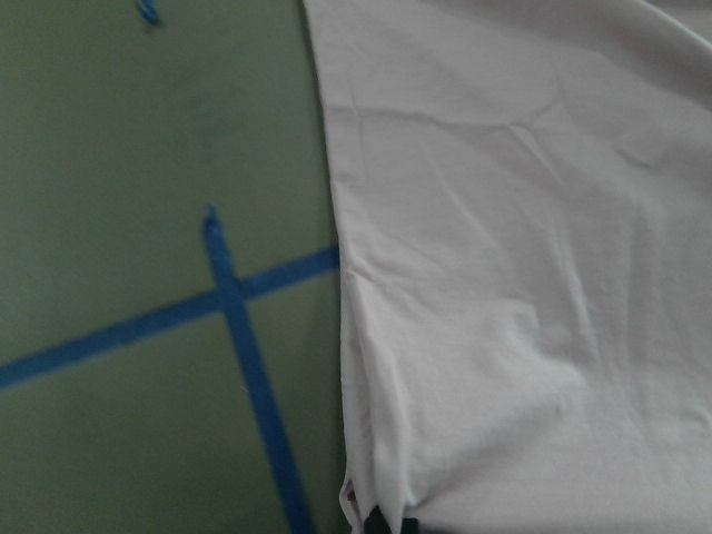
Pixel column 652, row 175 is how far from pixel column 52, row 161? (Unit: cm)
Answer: approx. 27.6 cm
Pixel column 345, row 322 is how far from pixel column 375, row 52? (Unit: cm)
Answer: approx. 13.4 cm
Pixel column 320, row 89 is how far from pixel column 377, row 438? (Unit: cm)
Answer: approx. 16.3 cm
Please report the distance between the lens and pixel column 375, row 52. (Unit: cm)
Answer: approx. 25.3 cm
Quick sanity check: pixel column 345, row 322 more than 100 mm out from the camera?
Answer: yes
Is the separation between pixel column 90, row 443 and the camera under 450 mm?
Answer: yes
